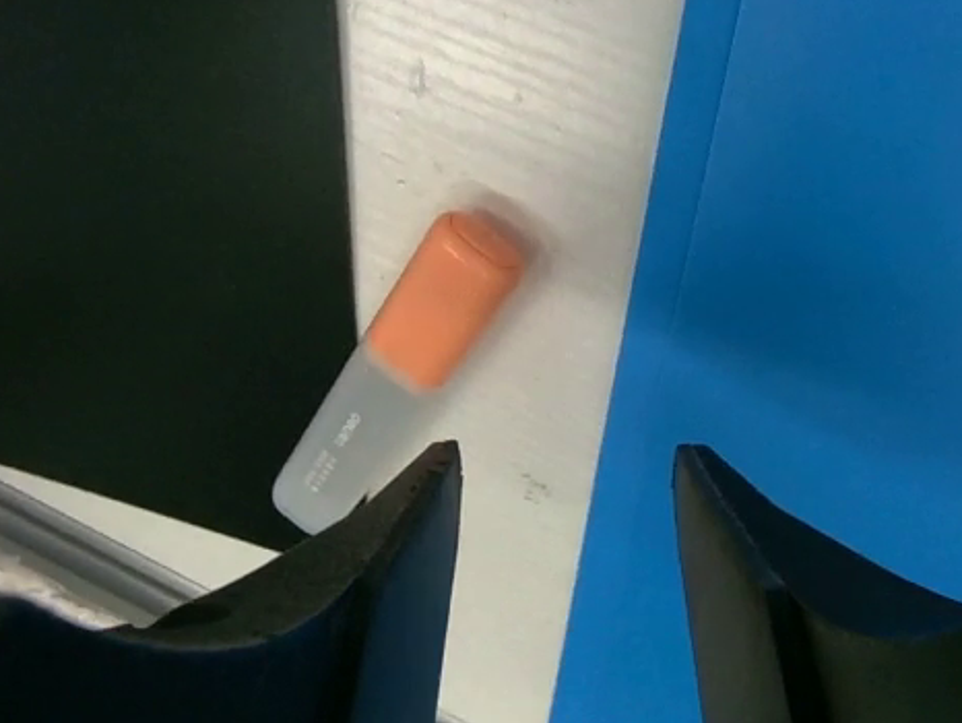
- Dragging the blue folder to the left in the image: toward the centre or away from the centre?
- toward the centre
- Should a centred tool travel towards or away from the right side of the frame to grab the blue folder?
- towards
